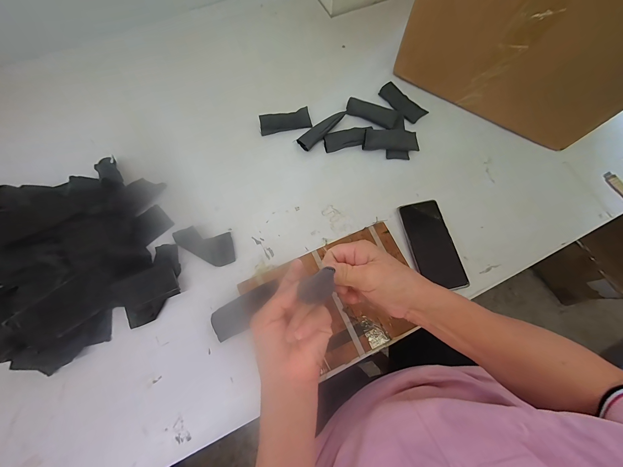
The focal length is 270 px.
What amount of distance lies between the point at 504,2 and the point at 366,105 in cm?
24.4

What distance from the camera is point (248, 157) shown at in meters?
0.535

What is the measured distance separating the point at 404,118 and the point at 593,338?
55.05 inches

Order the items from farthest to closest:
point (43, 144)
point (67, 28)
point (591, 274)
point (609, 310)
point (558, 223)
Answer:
point (609, 310) → point (591, 274) → point (67, 28) → point (43, 144) → point (558, 223)

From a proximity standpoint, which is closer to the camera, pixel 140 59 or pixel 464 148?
pixel 464 148

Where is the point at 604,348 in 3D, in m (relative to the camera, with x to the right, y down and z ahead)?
(1.300, 0.513, 1.193)

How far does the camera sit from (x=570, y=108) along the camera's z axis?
53.4cm

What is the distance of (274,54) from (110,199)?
0.469 m

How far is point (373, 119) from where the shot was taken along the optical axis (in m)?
0.544

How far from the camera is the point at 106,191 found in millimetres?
473

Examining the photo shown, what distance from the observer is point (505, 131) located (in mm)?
555

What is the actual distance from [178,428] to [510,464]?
0.405 metres

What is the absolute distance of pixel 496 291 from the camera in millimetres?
1151

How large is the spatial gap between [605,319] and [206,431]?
1637 mm

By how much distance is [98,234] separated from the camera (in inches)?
17.16

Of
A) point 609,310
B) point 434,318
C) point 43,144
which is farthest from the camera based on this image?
point 609,310

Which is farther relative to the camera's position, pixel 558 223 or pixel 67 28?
pixel 67 28

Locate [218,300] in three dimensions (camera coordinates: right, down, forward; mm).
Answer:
(-153, 111, 445)

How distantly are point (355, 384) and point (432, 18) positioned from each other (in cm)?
68.9

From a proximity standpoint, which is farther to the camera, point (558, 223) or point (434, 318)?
point (558, 223)

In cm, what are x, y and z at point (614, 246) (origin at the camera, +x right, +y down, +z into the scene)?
(100.9, 4.2, 89.4)

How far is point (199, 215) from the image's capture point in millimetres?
491

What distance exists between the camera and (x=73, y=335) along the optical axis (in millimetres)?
400
